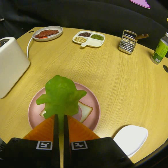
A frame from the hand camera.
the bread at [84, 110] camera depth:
23.1 cm
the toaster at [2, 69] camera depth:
21.3 cm
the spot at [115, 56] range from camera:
39.3 cm
